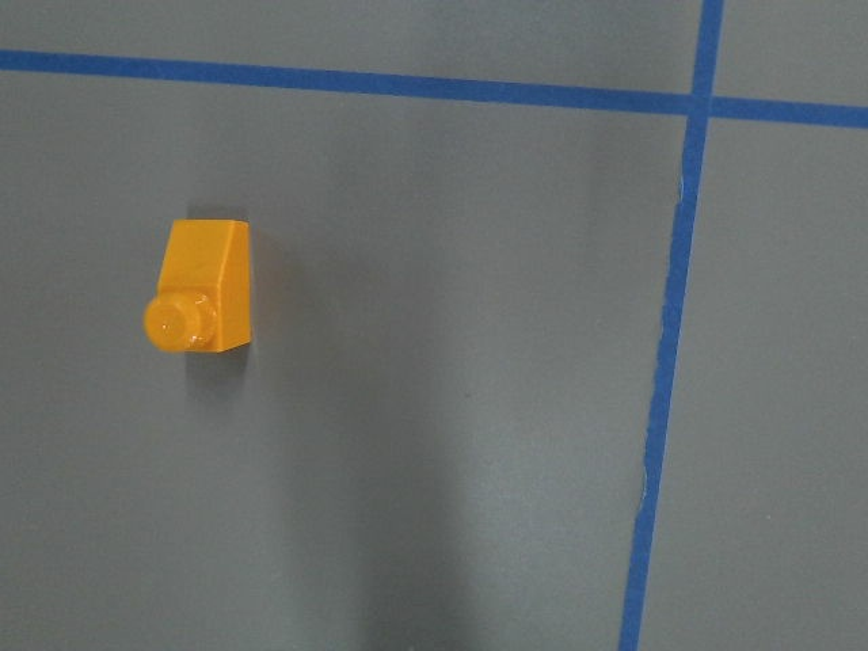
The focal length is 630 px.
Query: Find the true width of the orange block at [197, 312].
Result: About 4 centimetres
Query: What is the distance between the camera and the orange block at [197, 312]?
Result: About 28 centimetres
